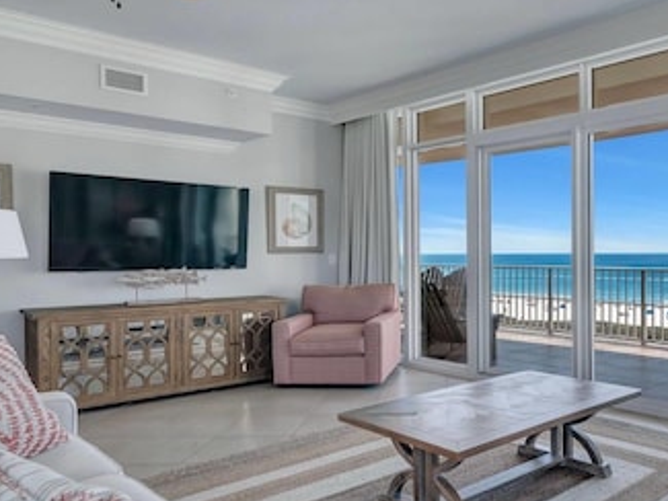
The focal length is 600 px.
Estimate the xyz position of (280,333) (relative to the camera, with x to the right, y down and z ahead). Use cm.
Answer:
(-40, 69, 515)

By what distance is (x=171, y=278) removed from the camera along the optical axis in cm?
547

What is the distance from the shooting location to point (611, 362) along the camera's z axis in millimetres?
4809

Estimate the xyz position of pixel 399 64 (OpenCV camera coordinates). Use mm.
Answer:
(562, -1536, 4960)

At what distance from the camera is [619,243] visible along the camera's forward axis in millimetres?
4124

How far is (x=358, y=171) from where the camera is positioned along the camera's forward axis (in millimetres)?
6232

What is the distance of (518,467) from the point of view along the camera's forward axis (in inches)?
111

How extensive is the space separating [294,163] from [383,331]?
221 cm

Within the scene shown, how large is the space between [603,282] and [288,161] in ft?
10.9

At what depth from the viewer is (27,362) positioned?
15.8ft

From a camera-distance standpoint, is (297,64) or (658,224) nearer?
(658,224)

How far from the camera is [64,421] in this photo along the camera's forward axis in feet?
8.60

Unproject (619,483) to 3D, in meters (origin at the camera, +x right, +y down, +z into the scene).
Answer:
(1.35, 1.11, 2.64)

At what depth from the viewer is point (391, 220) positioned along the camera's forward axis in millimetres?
5885

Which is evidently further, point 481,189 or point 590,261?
point 481,189

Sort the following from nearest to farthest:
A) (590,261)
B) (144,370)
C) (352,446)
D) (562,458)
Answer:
1. (562,458)
2. (352,446)
3. (590,261)
4. (144,370)

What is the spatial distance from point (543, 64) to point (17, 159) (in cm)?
392

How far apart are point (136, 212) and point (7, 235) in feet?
7.87

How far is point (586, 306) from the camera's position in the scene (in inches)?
162

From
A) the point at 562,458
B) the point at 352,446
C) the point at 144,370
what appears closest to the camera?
the point at 562,458

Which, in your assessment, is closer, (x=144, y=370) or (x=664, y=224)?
(x=664, y=224)

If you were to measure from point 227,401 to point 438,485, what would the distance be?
2694 mm

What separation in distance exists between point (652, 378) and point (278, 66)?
392 cm
